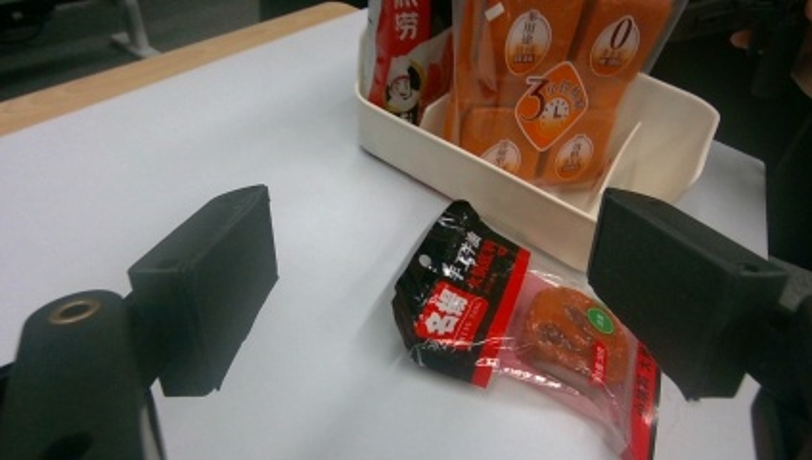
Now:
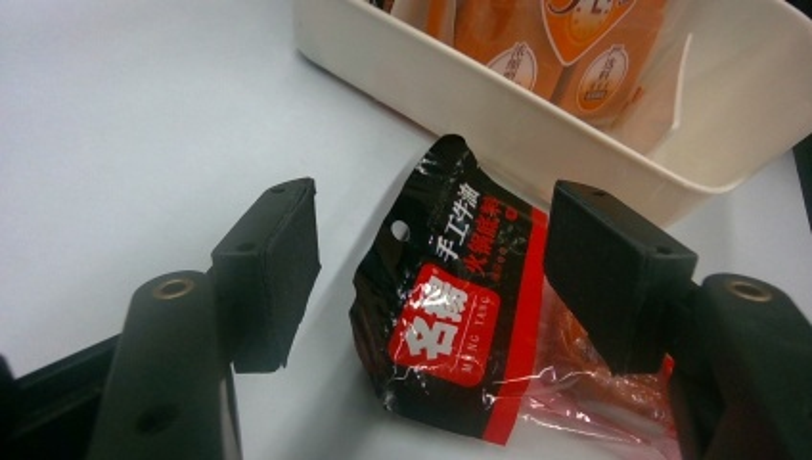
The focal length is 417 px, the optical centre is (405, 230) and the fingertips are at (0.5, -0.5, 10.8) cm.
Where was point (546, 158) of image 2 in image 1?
[527, 215]
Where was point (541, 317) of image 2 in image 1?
[513, 314]
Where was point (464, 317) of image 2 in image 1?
[463, 313]
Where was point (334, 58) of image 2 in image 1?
[385, 151]
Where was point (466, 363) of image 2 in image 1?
[461, 337]
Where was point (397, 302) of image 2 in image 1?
[421, 303]
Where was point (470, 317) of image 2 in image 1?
[467, 313]
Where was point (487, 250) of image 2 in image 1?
[483, 274]
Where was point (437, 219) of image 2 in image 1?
[450, 254]
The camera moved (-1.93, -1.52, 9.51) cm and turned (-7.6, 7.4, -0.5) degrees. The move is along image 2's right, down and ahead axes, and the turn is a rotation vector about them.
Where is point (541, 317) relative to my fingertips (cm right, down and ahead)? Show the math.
Same point in image 1: (513, 314)
Lens distortion: small
Corrected for the turn = (513, 314) rotated by (7.6, -7.4, 0.5) degrees = (455, 257)
Parallax in x = 455 − 541 = -86 px
Pixels from centre = 455 − 405 = 50 px
Depth = (focal length × move right − pixels from centre × move ahead) ÷ parallax = (417 × (-1.93) − 50 × 9.51) ÷ (-86) = (-804.81 − 475.5) ÷ (-86) = -1280.31 ÷ (-86) = 14.9 cm
Right of the camera = (x − centre x) × depth ÷ focal length = (541 − 405) × 14.9 ÷ 417 = 4.9 cm
Down from the camera = (y − centre y) × depth ÷ focal length = (317 − 230) × 14.9 ÷ 417 = 3.1 cm
From the fingertips = (right, down, depth) − fingertips = (4.9, 3.1, 14.9) − (0.5, -0.5, 10.8) = (4.4, 3.6, 4.1) cm
Would closing now pinch that exact spot? no
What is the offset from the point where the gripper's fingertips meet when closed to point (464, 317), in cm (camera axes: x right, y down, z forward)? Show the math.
Same point in image 1: (463, 313)
Lens distortion: small
Corrected for the turn = (463, 313) rotated by (7.6, -7.4, 0.5) degrees = (408, 256)
Parallax in y = 256 − 317 = -61 px
Pixels from centre = 256 − 230 = 26 px
Depth = (focal length × move down − pixels from centre × move ahead) ÷ parallax = (417 × (-1.52) − 26 × 9.51) ÷ (-61) = (-633.84 − 247.26) ÷ (-61) = -881.1 ÷ (-61) = 14.4 cm
Right of the camera = (x − centre x) × depth ÷ focal length = (464 − 405) × 14.4 ÷ 417 = 2.0 cm
Down from the camera = (y − centre y) × depth ÷ focal length = (317 − 230) × 14.4 ÷ 417 = 3.0 cm
From the fingertips = (right, down, depth) − fingertips = (2.0, 3.0, 14.4) − (0.5, -0.5, 10.8) = (1.5, 3.5, 3.6) cm
Would closing now pinch that exact spot? no
